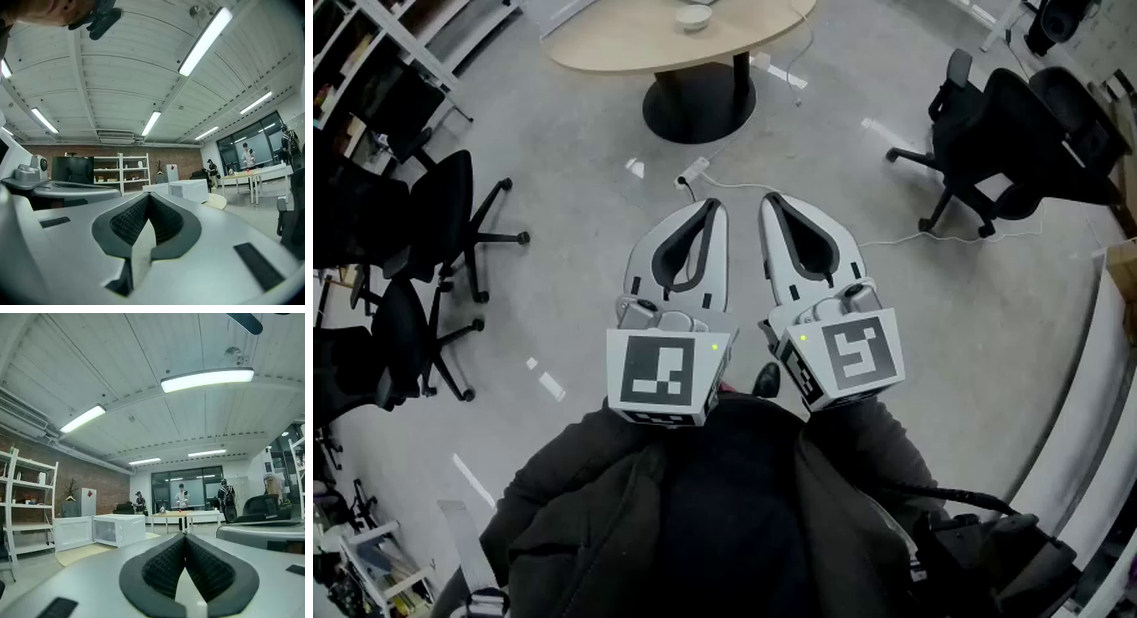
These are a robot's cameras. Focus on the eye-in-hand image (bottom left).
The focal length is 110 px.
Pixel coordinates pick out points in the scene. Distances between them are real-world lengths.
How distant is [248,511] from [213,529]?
345.9 centimetres

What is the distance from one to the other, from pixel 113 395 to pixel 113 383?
27.3 centimetres

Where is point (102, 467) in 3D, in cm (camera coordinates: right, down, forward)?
(-200.7, 6.8, 463.9)

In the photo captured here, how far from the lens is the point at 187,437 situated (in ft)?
10.65

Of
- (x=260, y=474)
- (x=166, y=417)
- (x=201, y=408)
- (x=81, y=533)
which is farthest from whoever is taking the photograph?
(x=260, y=474)

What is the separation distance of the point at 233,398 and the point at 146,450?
2865 mm

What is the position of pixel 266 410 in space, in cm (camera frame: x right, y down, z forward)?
(239.0, -134.1, 165.9)

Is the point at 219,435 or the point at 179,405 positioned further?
the point at 219,435

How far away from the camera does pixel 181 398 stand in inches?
77.26

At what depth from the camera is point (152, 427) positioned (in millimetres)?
2879

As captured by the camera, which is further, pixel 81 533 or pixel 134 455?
pixel 134 455

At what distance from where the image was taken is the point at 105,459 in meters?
4.59

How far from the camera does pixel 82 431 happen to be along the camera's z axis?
2.98 metres

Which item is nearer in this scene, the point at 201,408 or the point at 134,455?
the point at 201,408

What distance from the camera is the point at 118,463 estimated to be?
5.33 meters

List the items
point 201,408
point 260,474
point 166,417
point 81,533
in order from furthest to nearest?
point 260,474 → point 166,417 → point 201,408 → point 81,533

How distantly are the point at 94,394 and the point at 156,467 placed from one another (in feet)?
14.32

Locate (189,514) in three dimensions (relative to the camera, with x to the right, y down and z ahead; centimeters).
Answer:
(88.3, 120.9, 256.3)

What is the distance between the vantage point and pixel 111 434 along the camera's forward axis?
3231 mm

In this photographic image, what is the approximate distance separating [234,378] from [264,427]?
2.33 m

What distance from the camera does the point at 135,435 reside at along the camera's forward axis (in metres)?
3.26

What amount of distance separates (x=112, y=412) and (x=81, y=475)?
8.801 ft

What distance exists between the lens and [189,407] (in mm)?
2134
